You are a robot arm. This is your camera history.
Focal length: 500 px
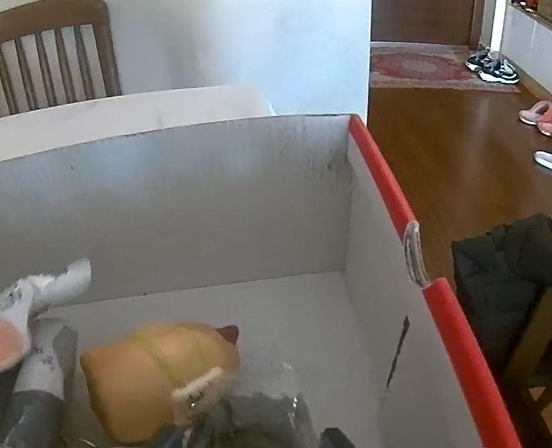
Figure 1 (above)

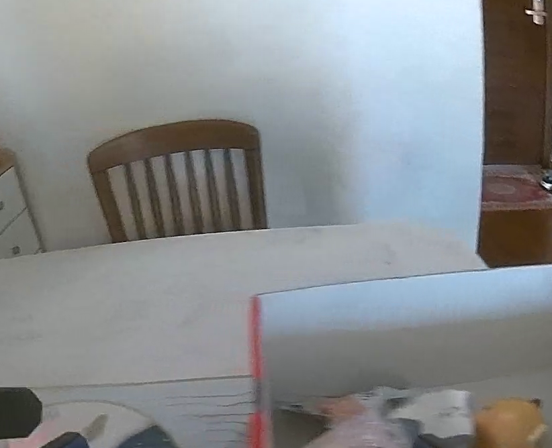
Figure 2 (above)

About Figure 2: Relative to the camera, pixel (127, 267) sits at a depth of 64.0 centimeters.
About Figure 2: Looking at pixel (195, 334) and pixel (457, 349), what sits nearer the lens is pixel (457, 349).
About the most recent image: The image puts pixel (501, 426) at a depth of 28.0 centimeters.
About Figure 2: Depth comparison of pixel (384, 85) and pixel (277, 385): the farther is pixel (384, 85).
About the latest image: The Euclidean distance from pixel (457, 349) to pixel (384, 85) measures 98.6 centimeters.
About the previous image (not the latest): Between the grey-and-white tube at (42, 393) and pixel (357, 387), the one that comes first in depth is the grey-and-white tube at (42, 393).
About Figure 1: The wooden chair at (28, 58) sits 108.9 centimeters from the camera.
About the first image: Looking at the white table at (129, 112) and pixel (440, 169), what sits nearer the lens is the white table at (129, 112).
